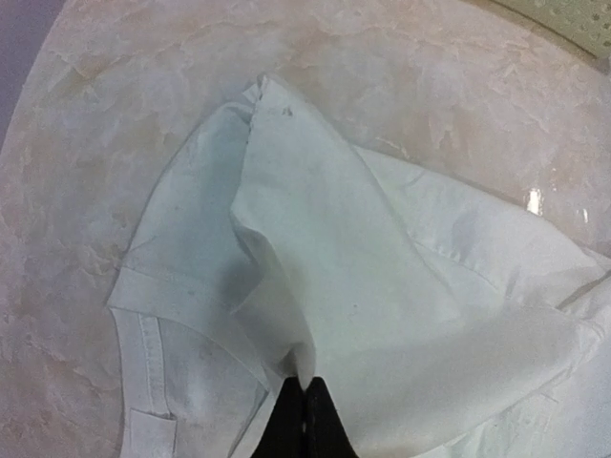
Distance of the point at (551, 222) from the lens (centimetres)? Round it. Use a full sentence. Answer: In this image, the depth of the point at (551, 222) is roughly 16 centimetres.
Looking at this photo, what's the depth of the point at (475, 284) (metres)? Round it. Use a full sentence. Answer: The estimated depth of the point at (475, 284) from the camera is 0.16 metres.
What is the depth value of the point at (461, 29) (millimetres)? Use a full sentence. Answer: The distance between the lens and the point at (461, 29) is 178 millimetres.
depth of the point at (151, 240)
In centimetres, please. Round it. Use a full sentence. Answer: Relative to the camera, the point at (151, 240) sits at a depth of 16 centimetres.
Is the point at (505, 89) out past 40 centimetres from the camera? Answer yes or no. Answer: no
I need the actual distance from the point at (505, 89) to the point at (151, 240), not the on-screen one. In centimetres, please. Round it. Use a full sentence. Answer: The real-world distance between the point at (505, 89) and the point at (151, 240) is approximately 24 centimetres.
